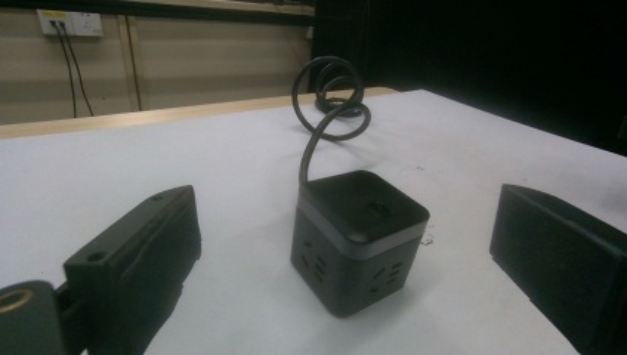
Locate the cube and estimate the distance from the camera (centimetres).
(360, 235), 15.4 cm
